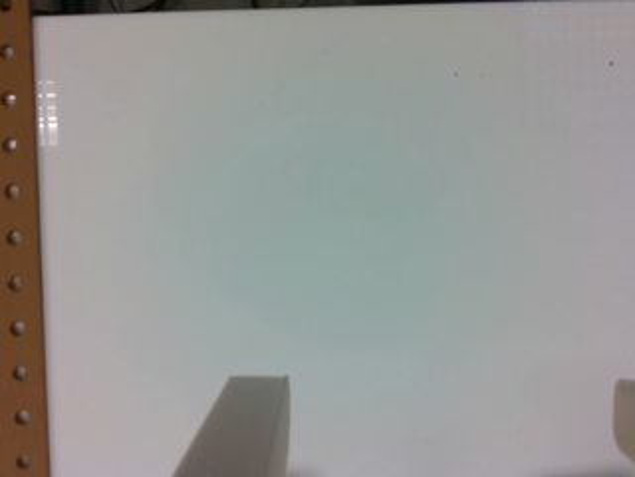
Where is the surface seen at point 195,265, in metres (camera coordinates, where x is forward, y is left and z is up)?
(0.340, 0.069, -0.016)

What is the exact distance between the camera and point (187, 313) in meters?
0.34

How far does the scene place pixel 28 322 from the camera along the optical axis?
340mm

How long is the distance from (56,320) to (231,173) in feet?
0.42

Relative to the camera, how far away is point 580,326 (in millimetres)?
341

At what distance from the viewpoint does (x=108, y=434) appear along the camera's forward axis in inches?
13.61

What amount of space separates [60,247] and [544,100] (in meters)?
0.28

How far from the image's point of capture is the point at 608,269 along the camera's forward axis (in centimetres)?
33.9

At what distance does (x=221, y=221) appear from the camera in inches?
13.34

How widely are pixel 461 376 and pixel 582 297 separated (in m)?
0.08

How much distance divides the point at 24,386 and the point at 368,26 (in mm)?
275

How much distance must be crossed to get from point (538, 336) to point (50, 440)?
28.0 centimetres

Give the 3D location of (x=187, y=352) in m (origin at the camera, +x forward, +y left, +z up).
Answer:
(0.343, 0.074, -0.065)

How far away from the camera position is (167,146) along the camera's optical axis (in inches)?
13.25

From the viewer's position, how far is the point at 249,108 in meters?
0.34

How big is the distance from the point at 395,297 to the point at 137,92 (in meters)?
0.18

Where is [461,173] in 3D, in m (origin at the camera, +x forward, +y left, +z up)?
(0.336, -0.079, 0.035)

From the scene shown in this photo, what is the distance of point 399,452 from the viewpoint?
345mm
